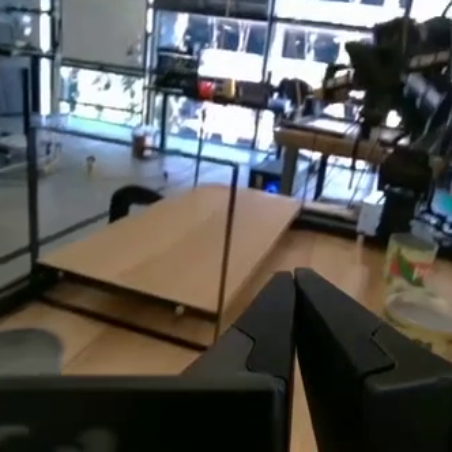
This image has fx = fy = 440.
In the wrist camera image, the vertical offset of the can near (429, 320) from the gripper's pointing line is 12.9 cm down.
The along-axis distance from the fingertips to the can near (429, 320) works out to 17.9 cm.
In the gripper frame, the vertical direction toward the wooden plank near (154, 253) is down.
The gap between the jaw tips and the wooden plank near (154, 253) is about 40.3 cm.
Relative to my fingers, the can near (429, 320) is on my right.
